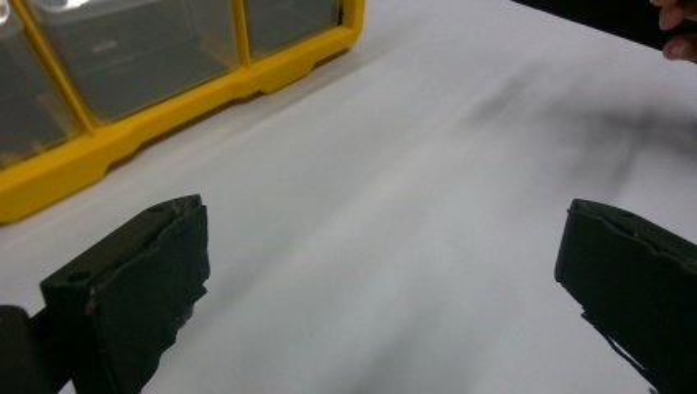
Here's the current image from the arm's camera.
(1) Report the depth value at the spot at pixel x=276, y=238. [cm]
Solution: 20.9 cm
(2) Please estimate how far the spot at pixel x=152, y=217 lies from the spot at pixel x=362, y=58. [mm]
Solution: 322 mm
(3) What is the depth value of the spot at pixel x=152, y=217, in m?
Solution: 0.079 m
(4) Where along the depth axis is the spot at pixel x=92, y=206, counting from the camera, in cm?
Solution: 21.1 cm
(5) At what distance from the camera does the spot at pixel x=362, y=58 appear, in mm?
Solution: 360 mm
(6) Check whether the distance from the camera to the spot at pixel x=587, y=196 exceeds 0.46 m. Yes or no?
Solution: no
